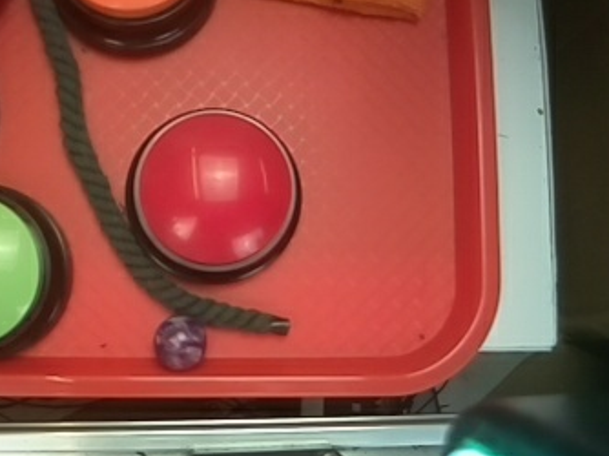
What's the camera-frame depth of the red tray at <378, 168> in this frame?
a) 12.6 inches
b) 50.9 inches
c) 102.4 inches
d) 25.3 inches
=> a)
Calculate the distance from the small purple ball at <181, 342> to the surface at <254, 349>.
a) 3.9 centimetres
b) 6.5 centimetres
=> a)
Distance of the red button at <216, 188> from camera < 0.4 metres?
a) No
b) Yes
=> b)
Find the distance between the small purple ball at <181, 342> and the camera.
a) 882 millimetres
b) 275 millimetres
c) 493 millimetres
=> b)
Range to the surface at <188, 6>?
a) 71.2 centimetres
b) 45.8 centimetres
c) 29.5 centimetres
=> c)
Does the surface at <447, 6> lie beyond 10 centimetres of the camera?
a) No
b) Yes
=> b)
